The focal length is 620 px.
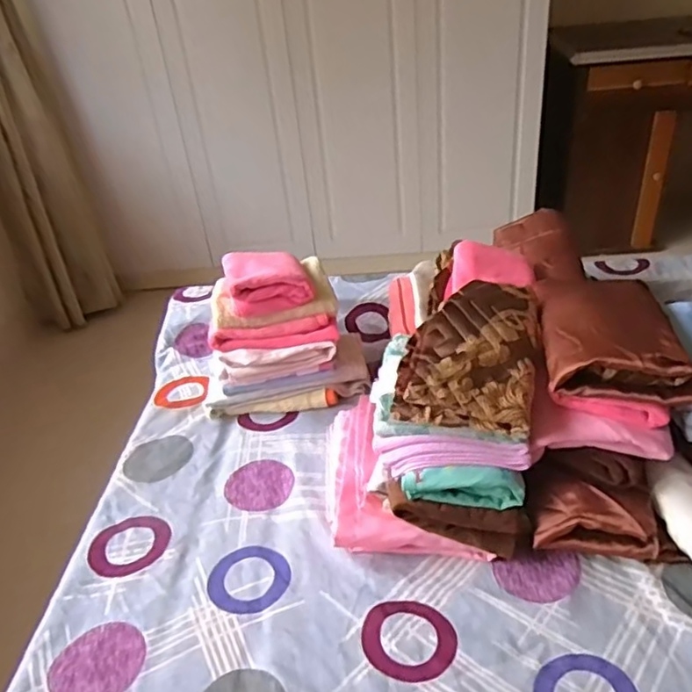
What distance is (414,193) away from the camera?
73.45 inches

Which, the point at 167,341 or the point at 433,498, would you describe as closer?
the point at 433,498

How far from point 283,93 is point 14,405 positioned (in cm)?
115.9

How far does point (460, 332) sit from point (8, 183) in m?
1.52

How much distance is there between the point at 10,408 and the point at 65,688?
4.305 feet

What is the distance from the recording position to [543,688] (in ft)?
1.93

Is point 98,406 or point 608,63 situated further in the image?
point 98,406

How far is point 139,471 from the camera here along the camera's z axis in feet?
2.86

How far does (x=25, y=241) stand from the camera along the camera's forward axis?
70.05 inches

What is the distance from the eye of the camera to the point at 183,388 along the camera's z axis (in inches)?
39.71

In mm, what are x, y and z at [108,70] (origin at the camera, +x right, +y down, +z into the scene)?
(-644, -746, 1690)

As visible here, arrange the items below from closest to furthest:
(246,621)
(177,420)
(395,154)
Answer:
(246,621) < (177,420) < (395,154)

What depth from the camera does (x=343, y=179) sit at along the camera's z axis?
1858mm

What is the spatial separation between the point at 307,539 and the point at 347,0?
140.0 cm

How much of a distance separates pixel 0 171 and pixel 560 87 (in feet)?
5.06

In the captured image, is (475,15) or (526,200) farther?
(526,200)

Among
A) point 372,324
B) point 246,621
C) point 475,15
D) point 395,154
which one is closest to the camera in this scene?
point 246,621

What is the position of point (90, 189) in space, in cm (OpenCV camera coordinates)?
(-74.7, -45.7, 182.1)

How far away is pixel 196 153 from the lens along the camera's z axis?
1.83 m

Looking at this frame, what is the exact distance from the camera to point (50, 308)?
1.87 metres

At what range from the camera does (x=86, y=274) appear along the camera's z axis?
6.203 ft

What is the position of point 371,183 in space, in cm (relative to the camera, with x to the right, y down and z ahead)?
(7.7, -48.6, 186.1)

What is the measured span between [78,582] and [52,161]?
4.520ft
